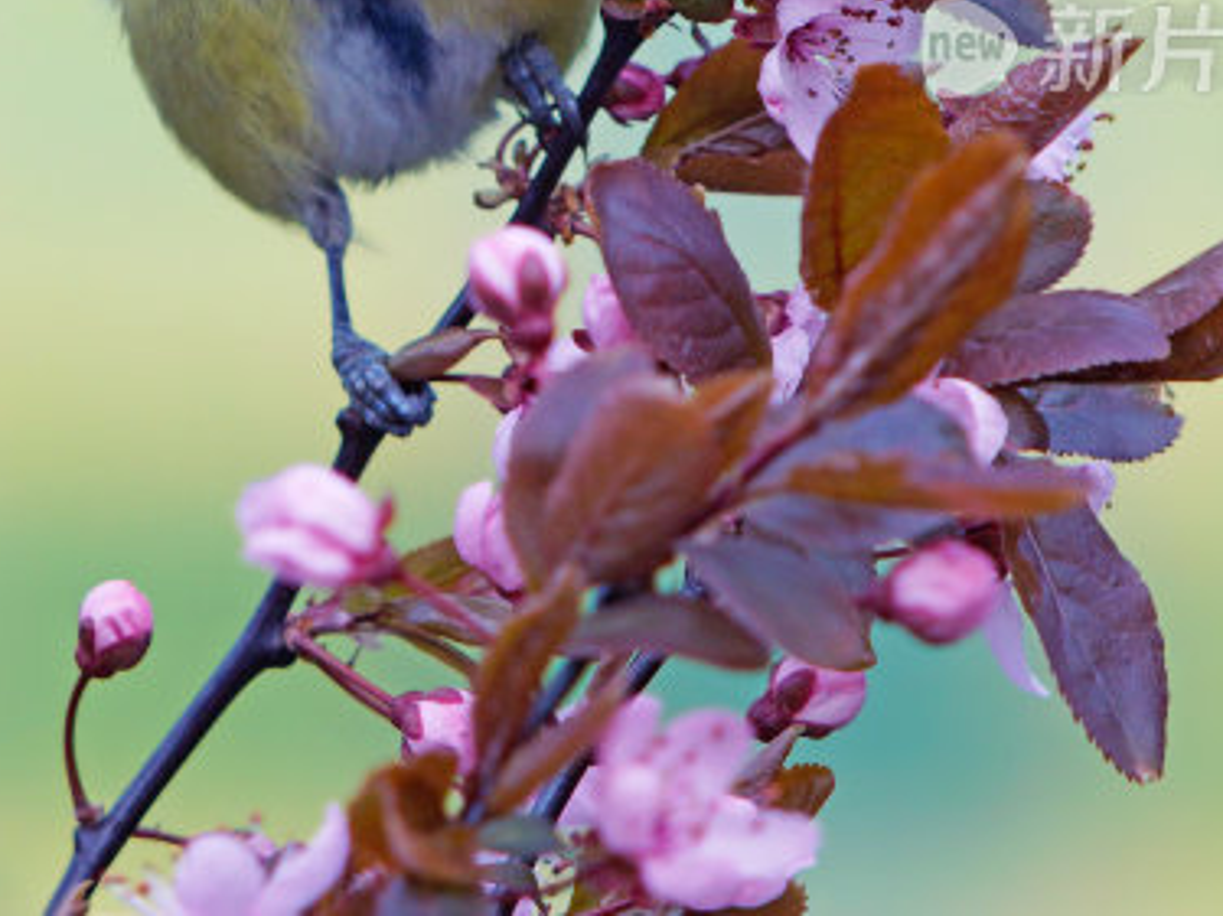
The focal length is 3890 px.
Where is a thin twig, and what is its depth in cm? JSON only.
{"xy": [282, 594], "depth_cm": 36.6}
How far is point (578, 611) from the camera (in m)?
0.327
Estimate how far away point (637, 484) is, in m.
0.324
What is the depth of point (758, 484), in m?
0.325
